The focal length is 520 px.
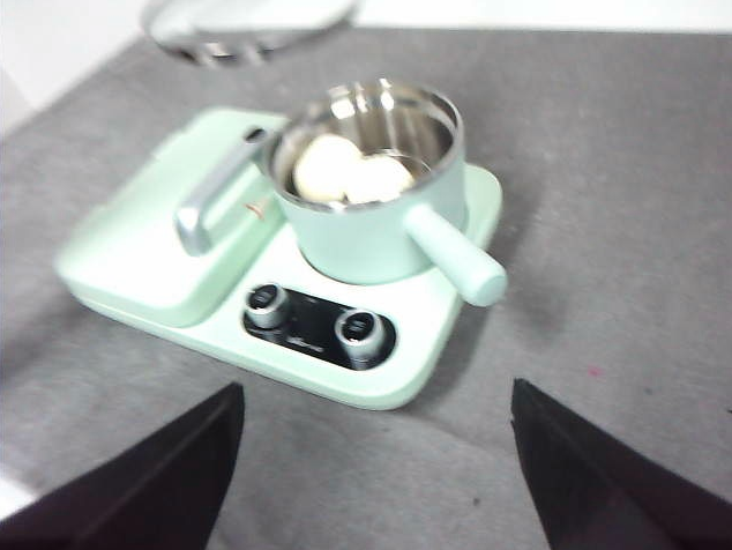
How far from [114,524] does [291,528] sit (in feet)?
1.06

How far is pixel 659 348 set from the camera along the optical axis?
1.294 ft

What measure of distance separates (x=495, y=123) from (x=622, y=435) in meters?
0.40

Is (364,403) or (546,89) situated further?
(546,89)

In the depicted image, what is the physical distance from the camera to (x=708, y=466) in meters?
0.34

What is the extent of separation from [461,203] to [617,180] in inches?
8.16

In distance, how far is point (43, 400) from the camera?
0.48 metres

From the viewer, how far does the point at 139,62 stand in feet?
3.09

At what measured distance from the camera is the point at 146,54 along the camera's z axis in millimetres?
960

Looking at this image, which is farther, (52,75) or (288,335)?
(52,75)

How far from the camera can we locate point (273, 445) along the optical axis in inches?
16.00

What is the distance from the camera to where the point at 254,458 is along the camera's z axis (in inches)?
15.85

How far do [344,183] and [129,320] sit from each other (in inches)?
8.83

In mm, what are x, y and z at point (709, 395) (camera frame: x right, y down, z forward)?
(242, 85, 364)

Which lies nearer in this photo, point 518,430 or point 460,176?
point 518,430

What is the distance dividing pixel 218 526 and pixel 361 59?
0.66m

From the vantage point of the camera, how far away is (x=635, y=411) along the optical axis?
36.7cm

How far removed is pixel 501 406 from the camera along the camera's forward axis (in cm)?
39.0

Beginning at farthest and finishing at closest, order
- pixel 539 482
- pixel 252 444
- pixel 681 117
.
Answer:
pixel 681 117 → pixel 252 444 → pixel 539 482

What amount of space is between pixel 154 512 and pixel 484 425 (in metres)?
0.33

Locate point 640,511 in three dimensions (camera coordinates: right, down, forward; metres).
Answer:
(0.038, 0.032, 0.071)

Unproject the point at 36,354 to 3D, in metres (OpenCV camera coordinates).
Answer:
(-0.324, 0.078, 0.521)

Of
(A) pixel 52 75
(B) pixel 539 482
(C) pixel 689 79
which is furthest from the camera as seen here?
(A) pixel 52 75
